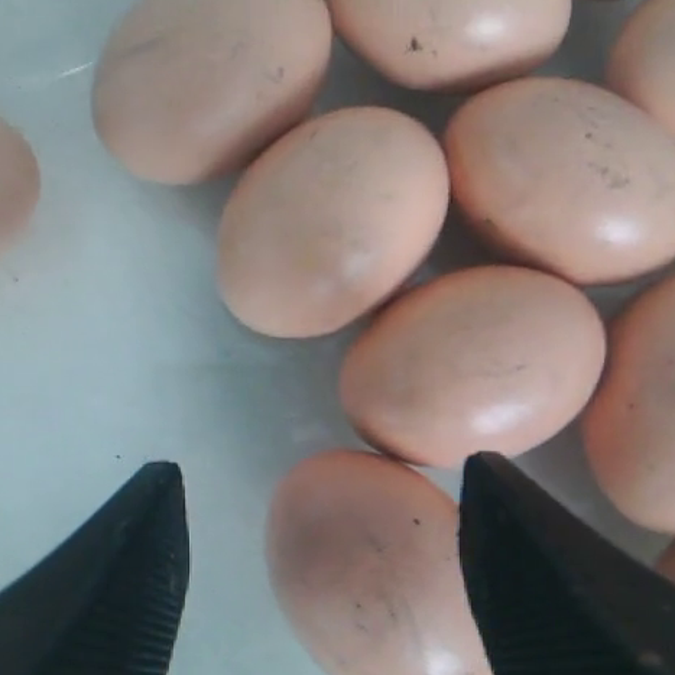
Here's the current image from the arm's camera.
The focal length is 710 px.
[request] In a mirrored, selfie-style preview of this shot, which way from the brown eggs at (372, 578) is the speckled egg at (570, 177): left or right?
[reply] Left
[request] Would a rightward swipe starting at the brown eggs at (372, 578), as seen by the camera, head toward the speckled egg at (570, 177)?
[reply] Yes
